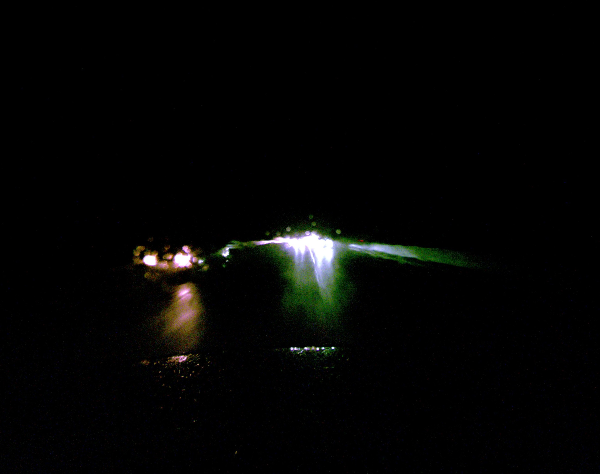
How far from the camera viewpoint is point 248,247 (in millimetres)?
36753

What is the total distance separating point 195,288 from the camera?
7.37 m

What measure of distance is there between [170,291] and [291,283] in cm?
423

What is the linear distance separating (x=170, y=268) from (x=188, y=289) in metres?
1.37

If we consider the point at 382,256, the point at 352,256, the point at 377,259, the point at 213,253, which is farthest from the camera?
the point at 352,256

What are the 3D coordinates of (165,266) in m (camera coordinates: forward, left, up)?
(8.22, 5.30, -1.06)

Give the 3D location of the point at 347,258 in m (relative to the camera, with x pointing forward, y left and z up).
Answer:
(15.14, -3.36, -1.38)

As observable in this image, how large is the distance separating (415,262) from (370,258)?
400cm

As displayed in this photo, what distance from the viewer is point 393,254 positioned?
13.5 meters

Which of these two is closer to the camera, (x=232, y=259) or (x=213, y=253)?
(x=213, y=253)

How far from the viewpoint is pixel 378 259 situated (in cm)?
1385

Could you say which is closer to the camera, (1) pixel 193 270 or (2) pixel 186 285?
(2) pixel 186 285

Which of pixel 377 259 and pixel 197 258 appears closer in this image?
pixel 197 258

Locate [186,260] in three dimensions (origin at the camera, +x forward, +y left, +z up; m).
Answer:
(8.65, 4.70, -0.86)

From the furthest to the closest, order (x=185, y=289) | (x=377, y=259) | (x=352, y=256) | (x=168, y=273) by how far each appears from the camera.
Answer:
(x=352, y=256) → (x=377, y=259) → (x=168, y=273) → (x=185, y=289)

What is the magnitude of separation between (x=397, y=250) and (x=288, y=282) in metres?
8.28

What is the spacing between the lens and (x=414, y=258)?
11001 mm

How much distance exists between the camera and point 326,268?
10.9 m

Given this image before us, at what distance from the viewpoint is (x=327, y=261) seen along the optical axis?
13.5 m

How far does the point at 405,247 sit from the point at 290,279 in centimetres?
830

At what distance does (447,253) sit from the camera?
27.5 feet

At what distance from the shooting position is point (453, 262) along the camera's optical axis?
8.04 m

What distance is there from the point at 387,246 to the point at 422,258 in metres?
4.75
